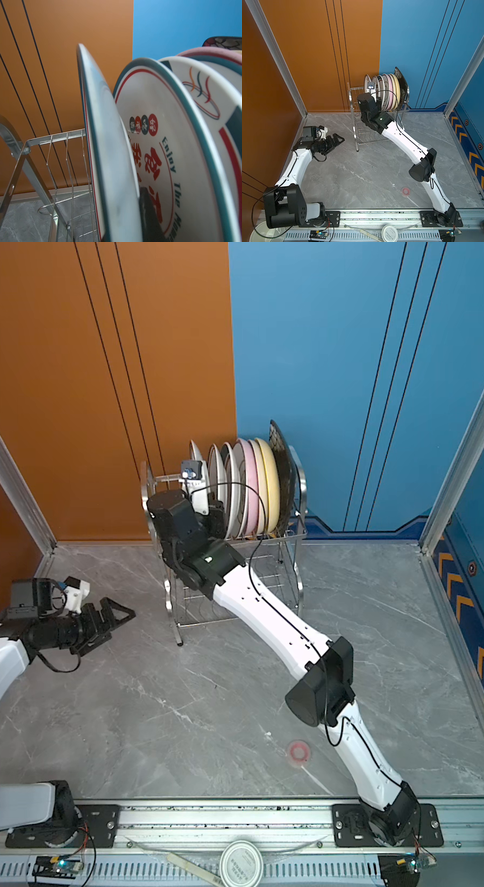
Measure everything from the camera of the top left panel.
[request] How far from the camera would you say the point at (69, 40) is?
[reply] Roughly 29.4 cm.
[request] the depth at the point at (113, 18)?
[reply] About 27.6 cm.
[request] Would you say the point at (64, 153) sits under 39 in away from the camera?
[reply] Yep.
